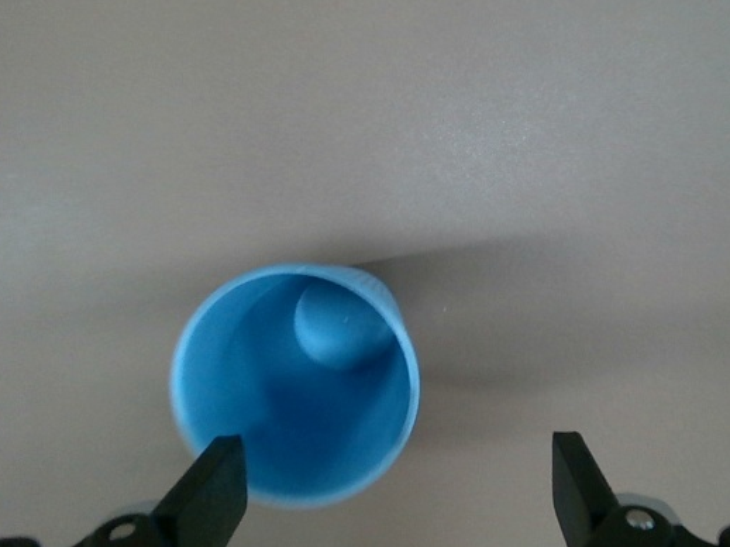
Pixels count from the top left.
Would you need to slide right to line up with the blue cup? Reply YES or NO.
Answer: NO.
how far ahead of the gripper tips is the blue cup along its axis
Answer: 0.112 meters.
